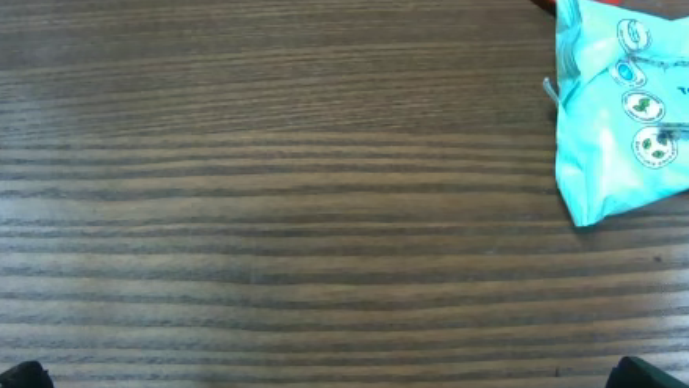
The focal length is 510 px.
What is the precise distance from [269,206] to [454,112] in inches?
3.09

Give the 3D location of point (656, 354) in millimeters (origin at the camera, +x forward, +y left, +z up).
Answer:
(175, -109, -56)

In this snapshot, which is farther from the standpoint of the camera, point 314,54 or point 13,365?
point 314,54

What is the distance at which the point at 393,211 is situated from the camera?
18.1 centimetres

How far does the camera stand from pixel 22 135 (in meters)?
0.176

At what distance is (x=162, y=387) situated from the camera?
0.157 m

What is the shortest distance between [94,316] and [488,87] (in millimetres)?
163

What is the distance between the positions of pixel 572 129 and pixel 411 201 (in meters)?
0.060

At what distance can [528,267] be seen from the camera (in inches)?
7.08

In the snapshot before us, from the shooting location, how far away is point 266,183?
18.0 cm

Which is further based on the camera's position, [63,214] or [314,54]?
[314,54]

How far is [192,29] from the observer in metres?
0.194

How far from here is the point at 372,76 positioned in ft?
0.641

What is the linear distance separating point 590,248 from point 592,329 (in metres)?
0.029

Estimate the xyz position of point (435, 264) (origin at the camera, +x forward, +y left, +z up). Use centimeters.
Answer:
(17.7, -3.2, -2.5)

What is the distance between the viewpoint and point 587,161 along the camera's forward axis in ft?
0.566

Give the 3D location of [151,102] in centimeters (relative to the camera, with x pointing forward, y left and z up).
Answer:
(18.4, 6.9, 3.3)

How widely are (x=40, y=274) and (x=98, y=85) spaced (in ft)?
0.226

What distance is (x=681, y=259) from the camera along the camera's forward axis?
0.611 feet

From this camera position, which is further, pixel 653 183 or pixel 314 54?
pixel 314 54

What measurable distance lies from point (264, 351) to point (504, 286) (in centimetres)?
8.5
